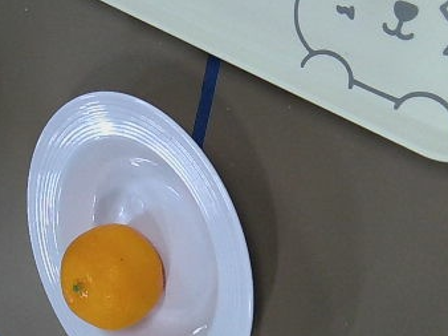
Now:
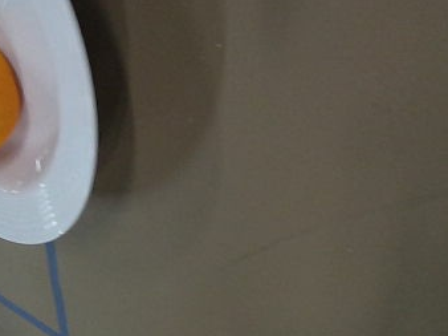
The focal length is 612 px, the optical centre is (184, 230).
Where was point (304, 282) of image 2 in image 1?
out of view
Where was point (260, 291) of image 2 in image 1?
out of view
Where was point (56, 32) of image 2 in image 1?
[235, 285]
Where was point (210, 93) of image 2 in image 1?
out of view
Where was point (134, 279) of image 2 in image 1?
out of view
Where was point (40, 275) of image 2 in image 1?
out of view
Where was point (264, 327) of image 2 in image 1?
out of view
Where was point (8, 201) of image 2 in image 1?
out of view
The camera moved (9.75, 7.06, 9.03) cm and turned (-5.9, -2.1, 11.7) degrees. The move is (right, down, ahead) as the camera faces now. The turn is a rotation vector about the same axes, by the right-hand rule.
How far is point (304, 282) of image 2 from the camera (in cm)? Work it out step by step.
In image 1: out of view, so can't triangulate
Estimated depth ≈ 27.8 cm
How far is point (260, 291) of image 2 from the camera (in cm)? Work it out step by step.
In image 1: out of view, so can't triangulate
Estimated depth ≈ 29.9 cm
